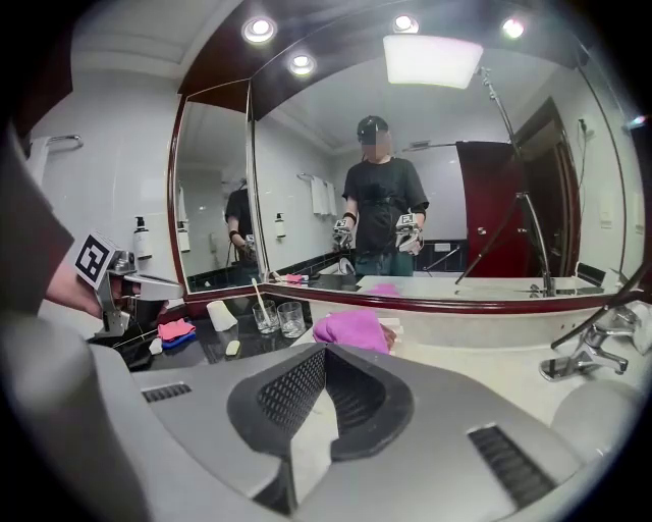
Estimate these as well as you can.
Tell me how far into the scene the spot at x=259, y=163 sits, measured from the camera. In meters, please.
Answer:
0.873 m
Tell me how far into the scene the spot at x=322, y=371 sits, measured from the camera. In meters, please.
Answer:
0.097 m
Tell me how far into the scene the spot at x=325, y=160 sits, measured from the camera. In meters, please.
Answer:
1.603 m
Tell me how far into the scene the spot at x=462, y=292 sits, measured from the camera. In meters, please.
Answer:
0.564 m
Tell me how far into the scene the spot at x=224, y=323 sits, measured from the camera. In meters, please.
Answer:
0.490 m
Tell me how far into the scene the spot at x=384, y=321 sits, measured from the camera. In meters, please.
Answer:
0.330 m
